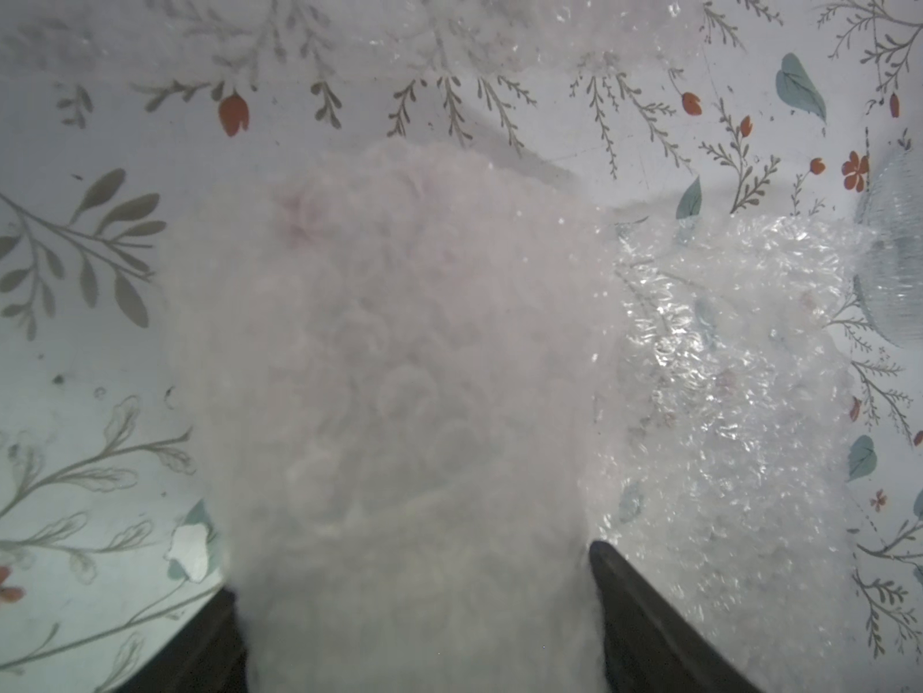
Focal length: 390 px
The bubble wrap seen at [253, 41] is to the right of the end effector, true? No
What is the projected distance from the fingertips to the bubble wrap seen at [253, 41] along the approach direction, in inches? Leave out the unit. 2.8
